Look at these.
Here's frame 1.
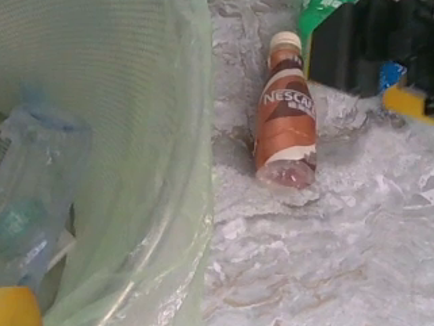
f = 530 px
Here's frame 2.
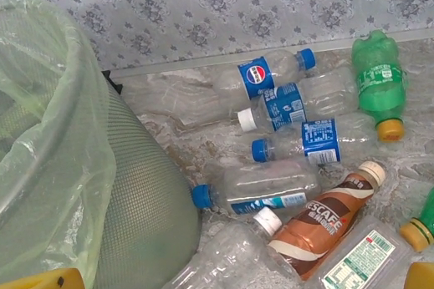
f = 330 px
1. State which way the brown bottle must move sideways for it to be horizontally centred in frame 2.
Left.
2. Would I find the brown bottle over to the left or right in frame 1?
Right.
